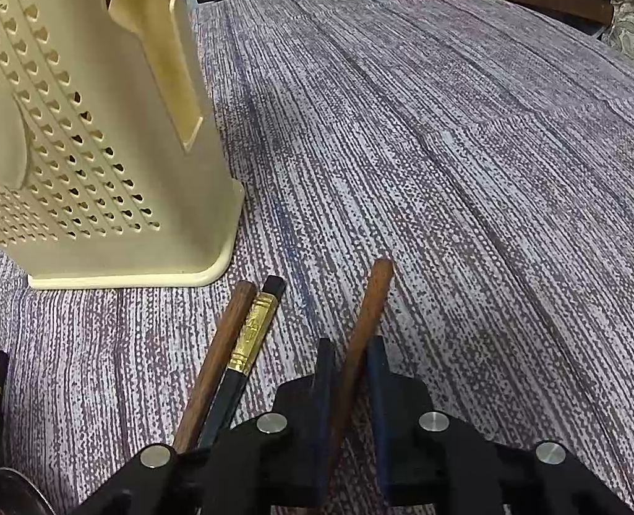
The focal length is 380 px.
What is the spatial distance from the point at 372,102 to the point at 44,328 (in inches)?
9.02

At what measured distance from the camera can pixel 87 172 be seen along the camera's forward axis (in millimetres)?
108

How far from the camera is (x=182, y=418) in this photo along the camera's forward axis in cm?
11.9

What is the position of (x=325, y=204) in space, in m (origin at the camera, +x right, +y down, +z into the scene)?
(0.004, -0.024, 0.175)

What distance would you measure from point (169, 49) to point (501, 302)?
0.500 feet

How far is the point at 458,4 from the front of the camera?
337 millimetres

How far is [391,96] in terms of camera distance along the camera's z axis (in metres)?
0.22

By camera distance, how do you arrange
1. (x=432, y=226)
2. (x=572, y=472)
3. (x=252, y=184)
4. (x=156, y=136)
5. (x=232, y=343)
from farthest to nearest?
(x=252, y=184)
(x=432, y=226)
(x=232, y=343)
(x=156, y=136)
(x=572, y=472)

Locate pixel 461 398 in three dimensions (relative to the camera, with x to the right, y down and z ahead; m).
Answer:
(0.047, 0.047, 0.114)

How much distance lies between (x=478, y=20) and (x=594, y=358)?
0.34m

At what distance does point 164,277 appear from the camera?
15.7cm

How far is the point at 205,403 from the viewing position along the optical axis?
0.12 m

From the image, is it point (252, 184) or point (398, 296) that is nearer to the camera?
point (398, 296)

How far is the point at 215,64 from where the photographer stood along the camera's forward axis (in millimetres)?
295

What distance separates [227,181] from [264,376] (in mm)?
89

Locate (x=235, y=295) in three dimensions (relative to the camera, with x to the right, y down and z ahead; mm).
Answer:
(-31, 15, 145)

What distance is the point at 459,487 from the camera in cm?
5.4

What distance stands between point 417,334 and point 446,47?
0.25 m

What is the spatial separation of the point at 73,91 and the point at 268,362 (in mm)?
109

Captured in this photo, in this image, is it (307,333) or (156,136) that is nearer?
(156,136)

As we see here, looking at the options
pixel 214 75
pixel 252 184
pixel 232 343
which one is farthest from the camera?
pixel 214 75

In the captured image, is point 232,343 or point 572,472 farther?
point 232,343

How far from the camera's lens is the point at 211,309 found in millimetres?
150
